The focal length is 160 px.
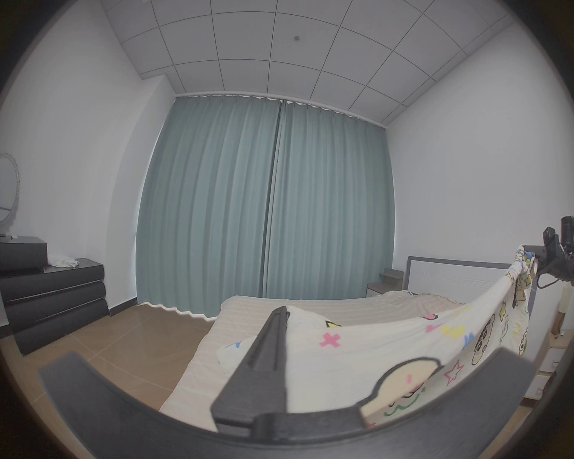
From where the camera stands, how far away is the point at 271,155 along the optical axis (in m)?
1.71

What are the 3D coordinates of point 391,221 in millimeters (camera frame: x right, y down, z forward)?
(1462, -109, 1912)

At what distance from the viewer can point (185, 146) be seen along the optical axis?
156.3 centimetres

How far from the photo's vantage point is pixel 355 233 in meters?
1.80

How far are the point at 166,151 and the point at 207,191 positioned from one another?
0.85m

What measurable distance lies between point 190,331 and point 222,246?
37.22 inches

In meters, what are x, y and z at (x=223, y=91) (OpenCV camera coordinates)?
(-0.889, -1.943, 1.631)

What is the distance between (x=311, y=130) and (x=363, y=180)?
964mm

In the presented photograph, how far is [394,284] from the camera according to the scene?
1.69 metres

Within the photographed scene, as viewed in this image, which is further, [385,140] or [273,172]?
[385,140]

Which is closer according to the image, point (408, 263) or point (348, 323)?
point (348, 323)

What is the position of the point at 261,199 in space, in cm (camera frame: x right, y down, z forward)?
(-27.3, -32.9, 165.5)

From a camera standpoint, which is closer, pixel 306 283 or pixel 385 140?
pixel 306 283

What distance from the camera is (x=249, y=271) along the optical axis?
1590 mm

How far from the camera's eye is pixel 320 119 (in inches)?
73.53

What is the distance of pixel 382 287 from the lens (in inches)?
69.36

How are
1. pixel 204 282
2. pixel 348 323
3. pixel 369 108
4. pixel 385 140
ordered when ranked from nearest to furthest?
pixel 348 323, pixel 204 282, pixel 369 108, pixel 385 140

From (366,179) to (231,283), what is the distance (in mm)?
2106

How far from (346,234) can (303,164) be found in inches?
38.56

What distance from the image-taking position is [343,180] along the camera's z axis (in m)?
1.83

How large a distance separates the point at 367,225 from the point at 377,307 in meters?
1.02

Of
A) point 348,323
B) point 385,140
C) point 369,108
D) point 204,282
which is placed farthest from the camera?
point 385,140

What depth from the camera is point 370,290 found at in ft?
5.97
